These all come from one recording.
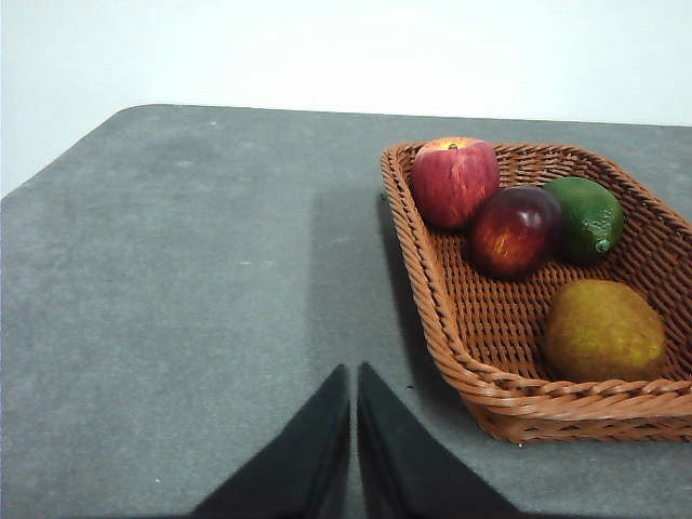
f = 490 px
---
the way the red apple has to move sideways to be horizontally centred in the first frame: left.
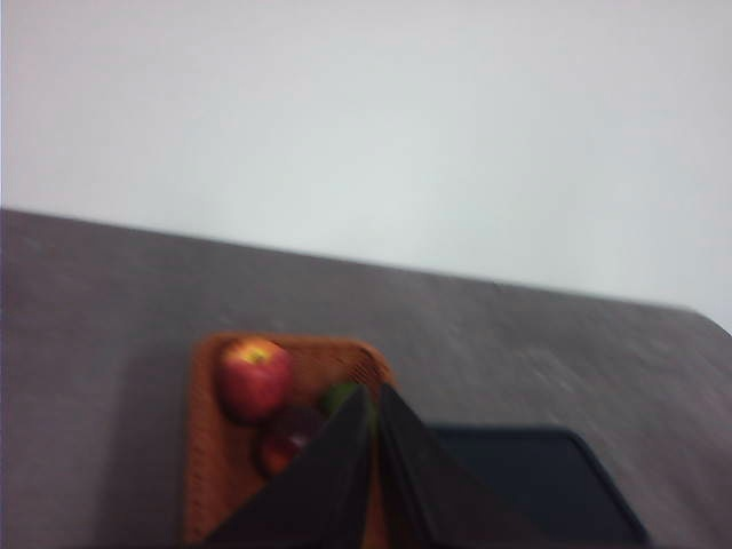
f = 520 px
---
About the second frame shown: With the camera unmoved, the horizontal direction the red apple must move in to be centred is right.
